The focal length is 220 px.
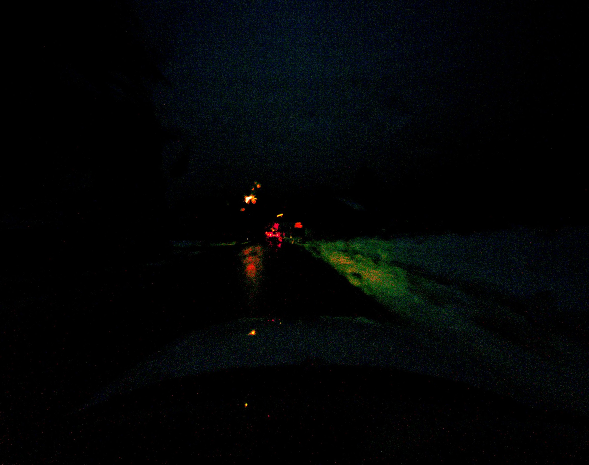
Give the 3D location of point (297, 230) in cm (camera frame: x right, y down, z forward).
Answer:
(-10, -9, 3115)

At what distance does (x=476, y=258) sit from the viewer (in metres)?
8.69

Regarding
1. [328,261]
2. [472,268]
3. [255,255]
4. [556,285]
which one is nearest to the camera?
[556,285]

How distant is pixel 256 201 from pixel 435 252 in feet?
151

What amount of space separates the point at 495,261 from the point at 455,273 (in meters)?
2.51

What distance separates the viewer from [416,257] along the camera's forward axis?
10.1m

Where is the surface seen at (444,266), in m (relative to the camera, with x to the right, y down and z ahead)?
(4.93, 1.18, 7.48)

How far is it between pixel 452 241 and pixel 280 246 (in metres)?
14.9

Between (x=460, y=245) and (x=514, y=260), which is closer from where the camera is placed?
(x=514, y=260)

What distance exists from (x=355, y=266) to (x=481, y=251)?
23.0ft

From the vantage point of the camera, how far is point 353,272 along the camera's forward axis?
25.2 feet

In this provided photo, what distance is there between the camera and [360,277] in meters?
6.84

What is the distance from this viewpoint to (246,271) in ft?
27.7

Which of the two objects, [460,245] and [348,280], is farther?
[460,245]

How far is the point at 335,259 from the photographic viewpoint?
36.2 feet

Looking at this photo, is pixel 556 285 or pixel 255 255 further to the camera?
pixel 255 255

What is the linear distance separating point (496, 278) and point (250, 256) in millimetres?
11412

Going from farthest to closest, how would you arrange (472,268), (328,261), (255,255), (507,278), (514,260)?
(255,255)
(328,261)
(514,260)
(472,268)
(507,278)

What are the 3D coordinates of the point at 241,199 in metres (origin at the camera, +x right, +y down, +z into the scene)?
(-12.90, -7.13, 50.08)

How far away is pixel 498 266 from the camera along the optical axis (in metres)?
6.71

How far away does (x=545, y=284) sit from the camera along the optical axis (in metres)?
4.68

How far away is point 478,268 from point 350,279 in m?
3.81

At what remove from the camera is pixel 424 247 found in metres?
14.1
